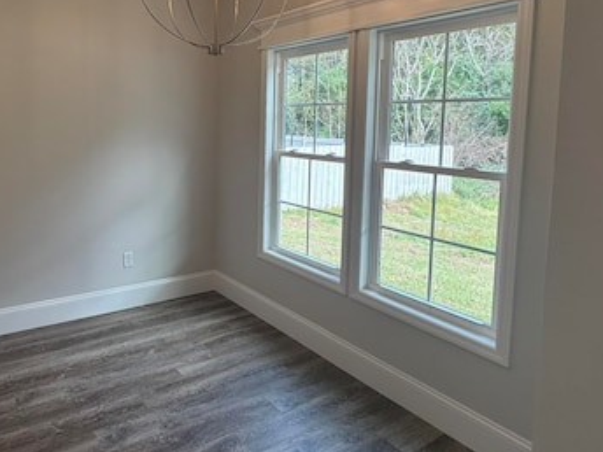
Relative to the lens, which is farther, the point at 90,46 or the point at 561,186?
the point at 90,46

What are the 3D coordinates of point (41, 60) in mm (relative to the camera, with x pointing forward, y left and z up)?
(2890, 1841, 1170)

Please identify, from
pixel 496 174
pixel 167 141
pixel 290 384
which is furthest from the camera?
pixel 167 141

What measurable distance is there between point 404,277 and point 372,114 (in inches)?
37.3

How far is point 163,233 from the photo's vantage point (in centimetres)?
386

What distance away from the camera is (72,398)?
256 cm

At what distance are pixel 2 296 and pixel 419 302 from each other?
2.75 meters

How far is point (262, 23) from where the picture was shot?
3286 mm

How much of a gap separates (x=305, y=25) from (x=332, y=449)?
241 cm

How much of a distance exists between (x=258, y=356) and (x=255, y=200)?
1.17 metres

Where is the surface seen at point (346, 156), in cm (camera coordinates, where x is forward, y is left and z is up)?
(296, -25, 45)

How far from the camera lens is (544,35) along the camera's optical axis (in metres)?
2.05

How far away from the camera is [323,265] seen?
130 inches

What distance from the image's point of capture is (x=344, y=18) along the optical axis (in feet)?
8.99

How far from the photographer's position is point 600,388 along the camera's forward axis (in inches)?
37.9

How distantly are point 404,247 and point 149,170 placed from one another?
2.05 meters

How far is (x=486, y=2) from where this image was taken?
2.16m

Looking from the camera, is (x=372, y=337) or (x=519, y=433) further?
(x=372, y=337)

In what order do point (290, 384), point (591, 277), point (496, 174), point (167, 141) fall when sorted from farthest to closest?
point (167, 141) > point (290, 384) > point (496, 174) > point (591, 277)

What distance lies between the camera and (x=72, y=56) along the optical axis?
3.03 meters

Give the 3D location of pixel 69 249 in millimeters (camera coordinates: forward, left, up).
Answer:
(3324, 1766, -181)

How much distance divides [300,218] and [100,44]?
1992mm

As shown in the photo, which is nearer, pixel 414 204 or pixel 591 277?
pixel 591 277
